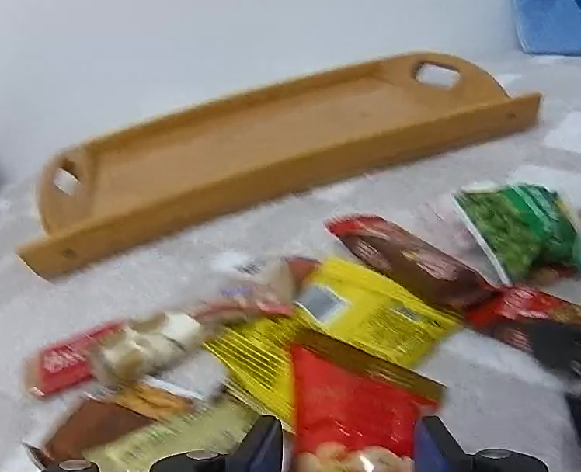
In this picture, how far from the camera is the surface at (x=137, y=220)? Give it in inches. 14.0 in
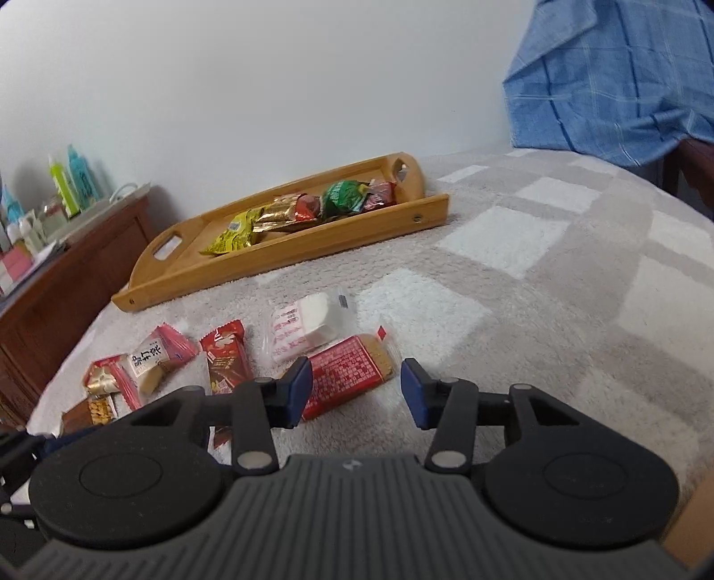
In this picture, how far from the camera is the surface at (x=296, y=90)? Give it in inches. 22.5 in
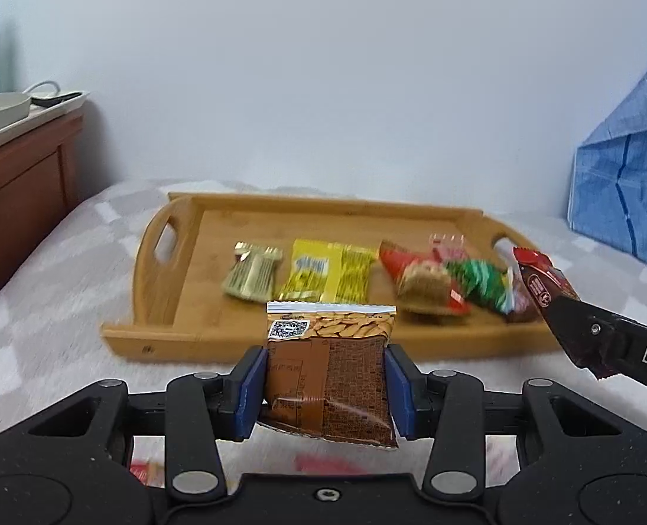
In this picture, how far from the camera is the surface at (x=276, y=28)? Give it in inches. 21.9 in
